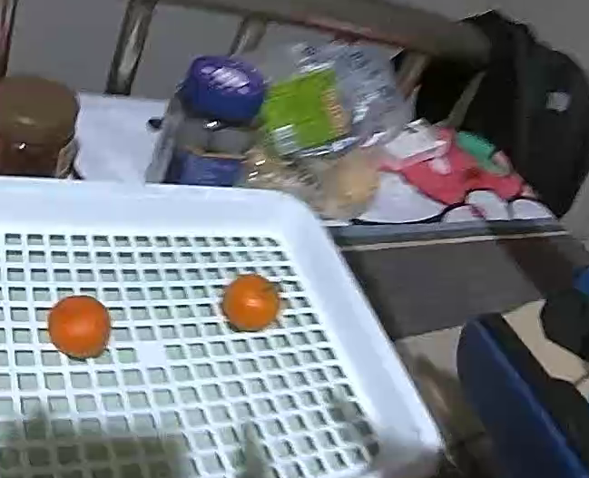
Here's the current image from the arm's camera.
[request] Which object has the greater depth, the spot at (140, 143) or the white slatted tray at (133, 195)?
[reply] The spot at (140, 143)
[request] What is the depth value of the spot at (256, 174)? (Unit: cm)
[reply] ~48.8cm
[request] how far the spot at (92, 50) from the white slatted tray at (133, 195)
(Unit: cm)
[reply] ~138.0cm
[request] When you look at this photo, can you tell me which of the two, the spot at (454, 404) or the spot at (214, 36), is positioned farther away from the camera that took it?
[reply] The spot at (214, 36)
